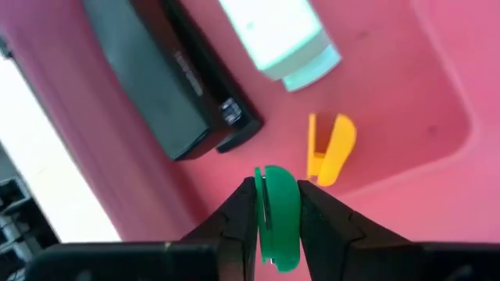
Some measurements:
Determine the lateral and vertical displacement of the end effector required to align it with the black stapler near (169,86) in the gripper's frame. Aligning the claw with the black stapler near (169,86) in the end effector's frame takes 4.7 centimetres left and 4.1 centimetres up.
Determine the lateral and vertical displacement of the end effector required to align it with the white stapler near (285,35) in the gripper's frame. Aligning the claw with the white stapler near (285,35) in the end effector's frame takes 0.2 centimetres right and 6.1 centimetres up.
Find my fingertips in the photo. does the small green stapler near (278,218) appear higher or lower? The small green stapler near (278,218) is lower in the photo.
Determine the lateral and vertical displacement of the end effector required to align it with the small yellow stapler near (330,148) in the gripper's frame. Aligning the claw with the small yellow stapler near (330,148) in the end effector's frame takes 3.2 centimetres right and 0.6 centimetres up.
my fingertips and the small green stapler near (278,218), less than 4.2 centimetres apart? yep
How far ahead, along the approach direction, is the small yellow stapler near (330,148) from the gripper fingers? In the gripper's forward direction, the gap from the tips to the small yellow stapler near (330,148) measures 3.0 centimetres.
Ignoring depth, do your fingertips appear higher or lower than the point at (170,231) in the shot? In the shot, the fingertips appear higher than the point at (170,231).
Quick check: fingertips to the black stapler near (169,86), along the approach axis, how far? Moving straight along its axis, the tool tip reaches the level of the black stapler near (169,86) after 1.8 centimetres.
